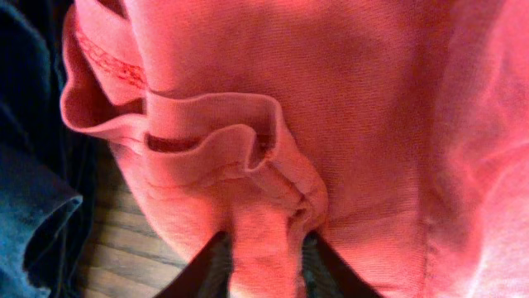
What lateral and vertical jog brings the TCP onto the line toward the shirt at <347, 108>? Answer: right: 0.026 metres, then up: 0.048 metres
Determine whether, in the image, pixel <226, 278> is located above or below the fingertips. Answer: below
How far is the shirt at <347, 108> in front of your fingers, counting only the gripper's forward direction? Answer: 0.009 metres
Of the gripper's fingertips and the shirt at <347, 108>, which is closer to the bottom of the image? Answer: the gripper's fingertips
